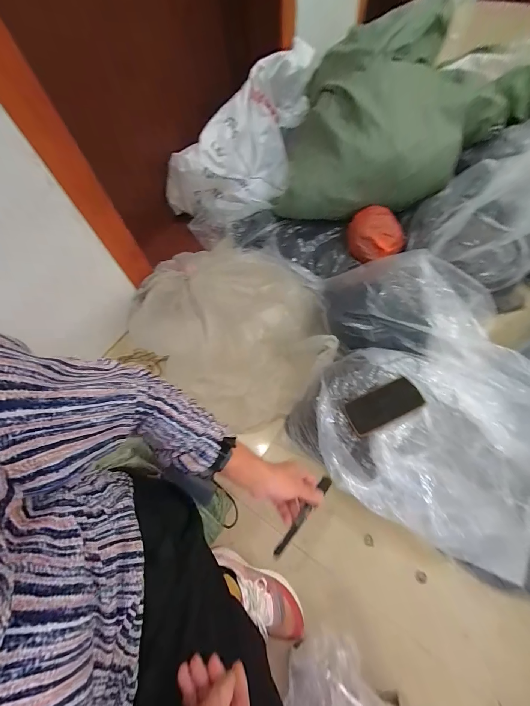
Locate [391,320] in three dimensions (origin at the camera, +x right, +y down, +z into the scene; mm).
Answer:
(320, -81, 714)

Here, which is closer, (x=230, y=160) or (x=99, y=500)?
(x=99, y=500)

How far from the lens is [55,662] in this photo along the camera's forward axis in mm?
159

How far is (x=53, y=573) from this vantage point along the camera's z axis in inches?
6.70

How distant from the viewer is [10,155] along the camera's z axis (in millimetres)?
533

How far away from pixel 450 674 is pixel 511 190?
1.14 m

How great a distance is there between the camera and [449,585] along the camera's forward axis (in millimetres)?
619

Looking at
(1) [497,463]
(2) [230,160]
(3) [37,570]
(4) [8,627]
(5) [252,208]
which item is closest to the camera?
(4) [8,627]

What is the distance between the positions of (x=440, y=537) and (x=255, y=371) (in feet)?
1.71

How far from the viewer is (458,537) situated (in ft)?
1.65

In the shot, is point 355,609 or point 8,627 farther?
point 355,609

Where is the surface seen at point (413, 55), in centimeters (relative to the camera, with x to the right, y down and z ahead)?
(48.4, -97.4, 92.3)

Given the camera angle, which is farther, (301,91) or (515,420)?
(301,91)

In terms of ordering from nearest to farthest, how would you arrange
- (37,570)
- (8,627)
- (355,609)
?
1. (8,627)
2. (37,570)
3. (355,609)

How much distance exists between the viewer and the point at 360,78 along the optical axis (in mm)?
847

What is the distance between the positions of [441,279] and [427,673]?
33.76 inches

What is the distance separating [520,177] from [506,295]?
0.31 metres

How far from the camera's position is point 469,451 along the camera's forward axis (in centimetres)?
54.3

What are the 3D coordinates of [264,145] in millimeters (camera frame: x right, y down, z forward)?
(-2, -754, 1024)

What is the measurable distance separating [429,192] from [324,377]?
2.511 feet

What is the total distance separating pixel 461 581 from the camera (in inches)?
24.48

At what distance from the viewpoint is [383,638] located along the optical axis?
0.57 meters

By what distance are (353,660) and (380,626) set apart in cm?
15.8
